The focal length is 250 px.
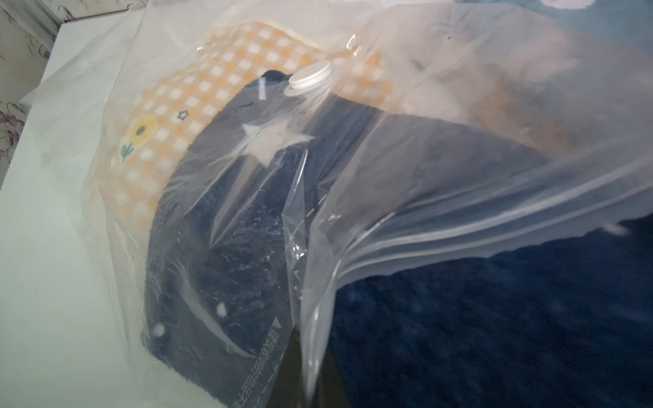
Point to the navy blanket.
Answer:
[500, 322]

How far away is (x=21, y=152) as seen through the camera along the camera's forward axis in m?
0.31

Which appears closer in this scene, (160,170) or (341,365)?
(341,365)

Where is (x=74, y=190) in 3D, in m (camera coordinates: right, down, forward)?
(-0.310, -0.015, 0.287)

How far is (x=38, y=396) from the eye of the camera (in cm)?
22.0

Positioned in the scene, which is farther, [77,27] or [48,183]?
[77,27]

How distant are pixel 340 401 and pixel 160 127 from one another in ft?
0.94

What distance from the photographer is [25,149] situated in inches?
12.35

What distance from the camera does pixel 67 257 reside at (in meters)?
0.26

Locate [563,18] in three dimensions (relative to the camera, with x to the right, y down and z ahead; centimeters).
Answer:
(23.8, -17.5, 26.1)

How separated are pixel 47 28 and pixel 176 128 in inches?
17.60

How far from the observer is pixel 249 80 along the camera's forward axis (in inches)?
9.83

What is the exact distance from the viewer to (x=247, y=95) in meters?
0.24

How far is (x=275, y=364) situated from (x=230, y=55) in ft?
0.92

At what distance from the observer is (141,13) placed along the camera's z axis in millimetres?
400

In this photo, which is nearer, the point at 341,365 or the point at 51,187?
the point at 341,365

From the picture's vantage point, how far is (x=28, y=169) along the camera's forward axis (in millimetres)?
302

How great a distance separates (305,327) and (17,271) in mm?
375
